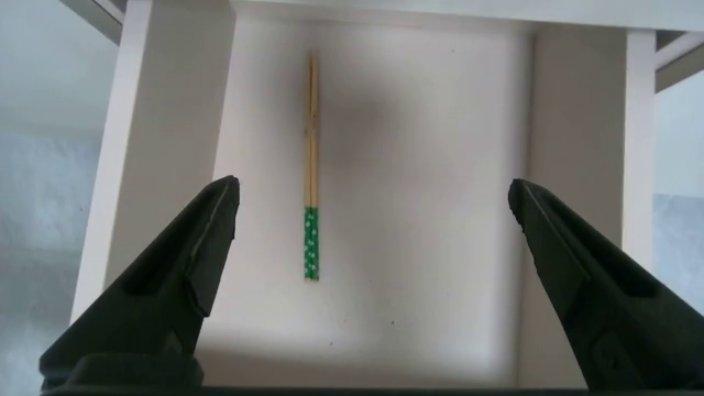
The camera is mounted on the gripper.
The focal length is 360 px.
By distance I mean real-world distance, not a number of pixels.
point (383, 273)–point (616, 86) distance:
24.5 cm
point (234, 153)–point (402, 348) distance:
26.1 cm
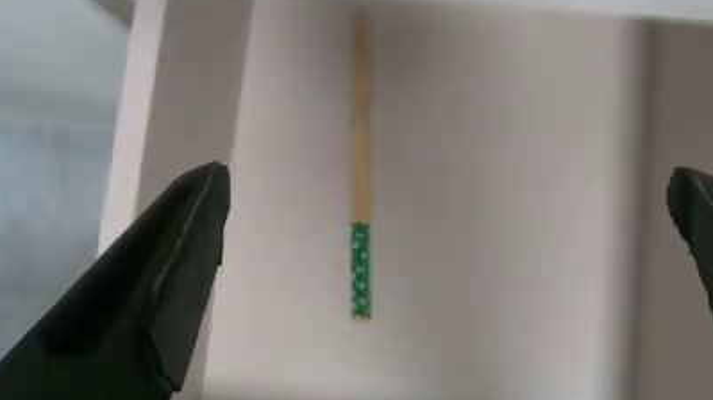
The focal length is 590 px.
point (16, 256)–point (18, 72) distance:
50.1 cm
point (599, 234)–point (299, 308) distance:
23.8 cm
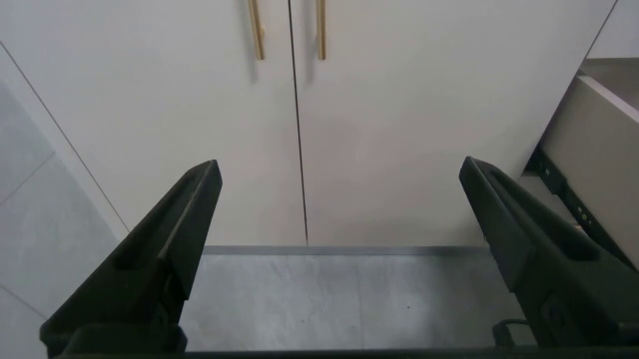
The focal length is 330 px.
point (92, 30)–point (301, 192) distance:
39.5 cm
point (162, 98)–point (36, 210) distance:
28.0 cm
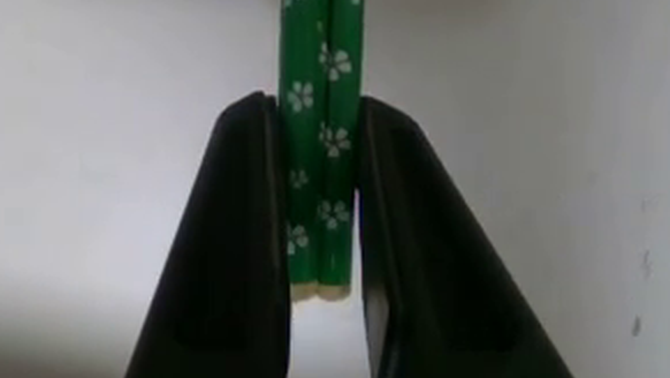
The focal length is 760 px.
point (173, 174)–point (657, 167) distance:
11.7 cm
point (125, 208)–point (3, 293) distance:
4.2 cm
